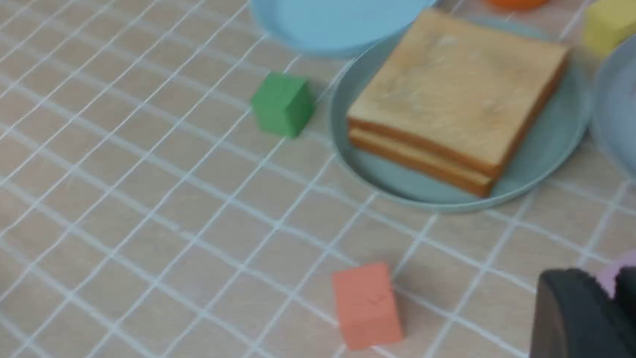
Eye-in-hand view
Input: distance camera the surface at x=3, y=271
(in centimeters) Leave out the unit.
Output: 51.1
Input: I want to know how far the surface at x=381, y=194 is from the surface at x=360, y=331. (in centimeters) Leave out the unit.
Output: 10.1
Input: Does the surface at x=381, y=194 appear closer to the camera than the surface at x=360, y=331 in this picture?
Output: No
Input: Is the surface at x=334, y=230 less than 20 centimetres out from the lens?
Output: No
